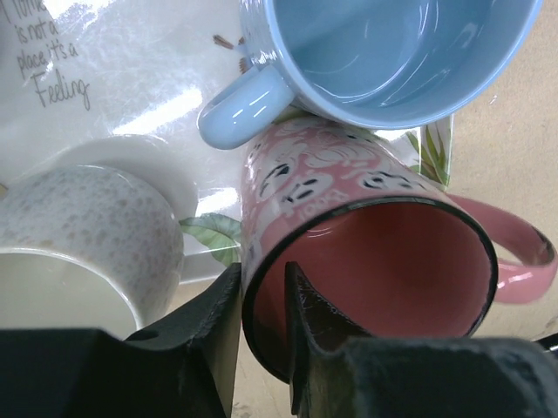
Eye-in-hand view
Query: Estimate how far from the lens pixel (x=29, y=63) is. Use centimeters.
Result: 17.3cm
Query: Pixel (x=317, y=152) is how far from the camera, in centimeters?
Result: 13.4cm
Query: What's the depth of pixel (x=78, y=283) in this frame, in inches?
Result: 9.0in
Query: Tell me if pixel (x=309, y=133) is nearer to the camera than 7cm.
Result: no
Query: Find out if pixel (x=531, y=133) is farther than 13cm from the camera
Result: yes
